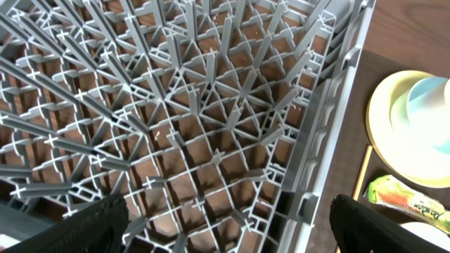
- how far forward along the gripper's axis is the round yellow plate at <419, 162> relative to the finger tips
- About 222 mm
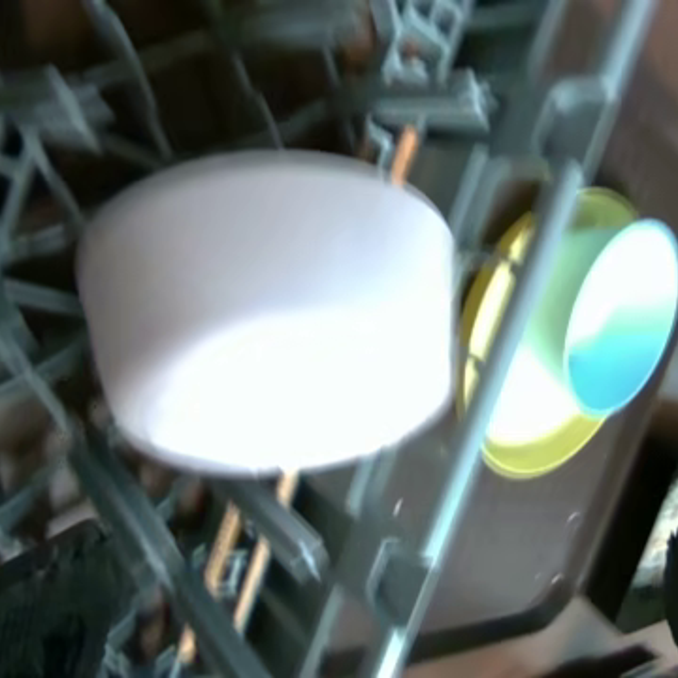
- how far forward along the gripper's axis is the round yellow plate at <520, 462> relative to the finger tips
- About 260 mm
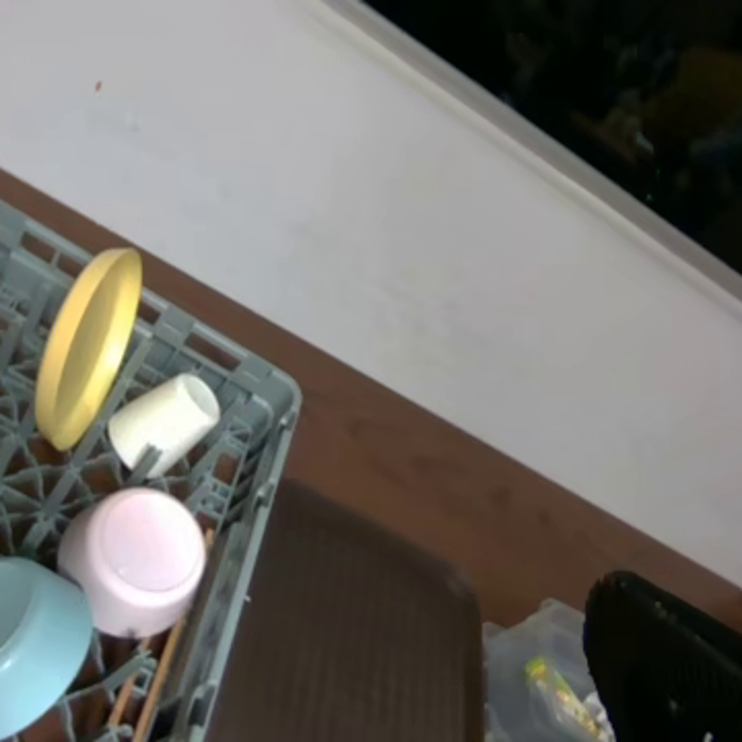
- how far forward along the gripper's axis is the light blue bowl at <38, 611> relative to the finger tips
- About 246 mm
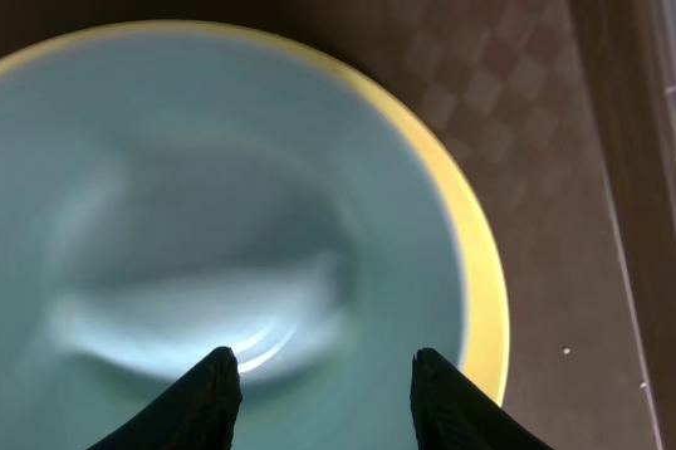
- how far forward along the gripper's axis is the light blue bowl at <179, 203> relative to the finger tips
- About 44 mm
